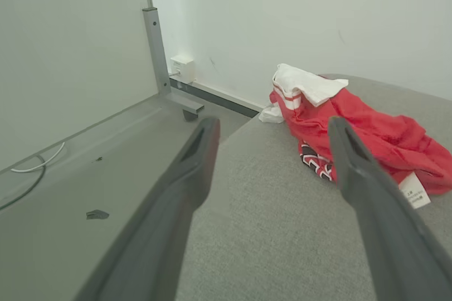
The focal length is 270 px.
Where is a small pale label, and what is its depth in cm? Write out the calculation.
Pixel: (412, 187)
Endpoints: (405, 178), (422, 205)
Size in pixels = √((422 - 405)² + (205 - 178)²) = 32 px
Real size ≈ 2.7 cm
Distance from the camera = focal length · real size / size in pixels = 270 · 2.7 / 32 = 22.8 cm
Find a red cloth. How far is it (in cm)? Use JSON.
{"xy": [392, 153], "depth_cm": 24.3}
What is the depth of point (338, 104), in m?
0.328
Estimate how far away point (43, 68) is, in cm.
63.8
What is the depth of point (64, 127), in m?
0.719
